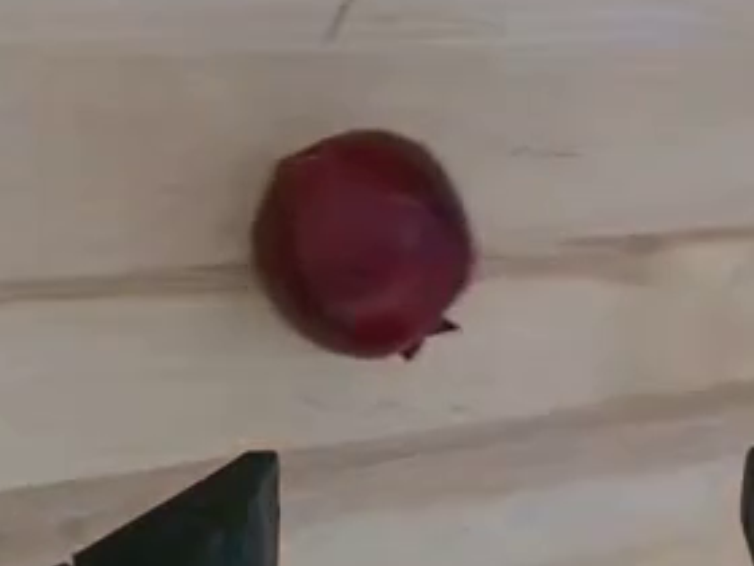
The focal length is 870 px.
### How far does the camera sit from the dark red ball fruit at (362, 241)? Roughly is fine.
17 centimeters or so.

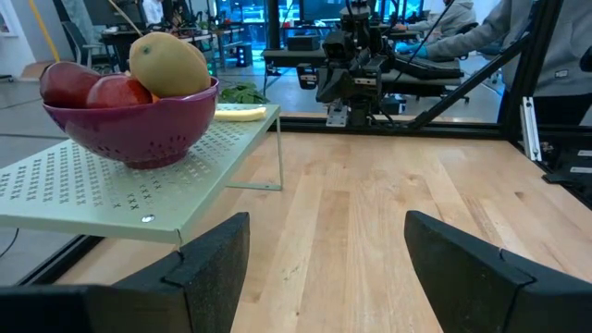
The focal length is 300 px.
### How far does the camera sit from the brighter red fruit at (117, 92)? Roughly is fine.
23 centimeters or so.

